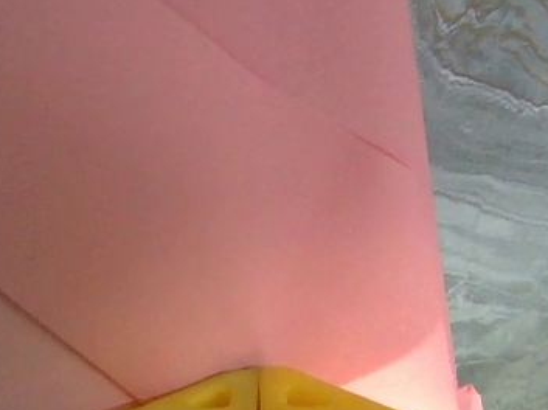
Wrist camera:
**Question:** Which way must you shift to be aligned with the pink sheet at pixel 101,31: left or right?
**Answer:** left

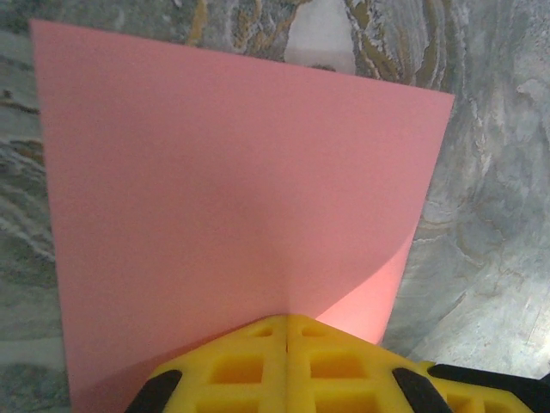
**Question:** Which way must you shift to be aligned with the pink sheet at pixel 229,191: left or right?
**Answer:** left

